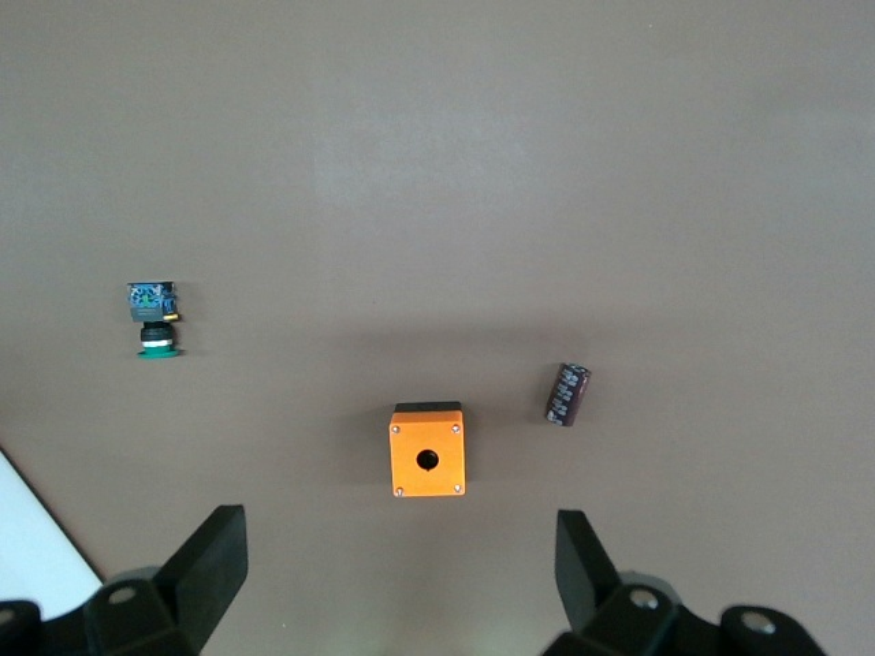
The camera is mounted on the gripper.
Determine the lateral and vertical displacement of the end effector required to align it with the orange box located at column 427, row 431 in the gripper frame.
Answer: Right 0.001 metres, down 0.079 metres.
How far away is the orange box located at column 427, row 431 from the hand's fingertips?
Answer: 0.354 metres.
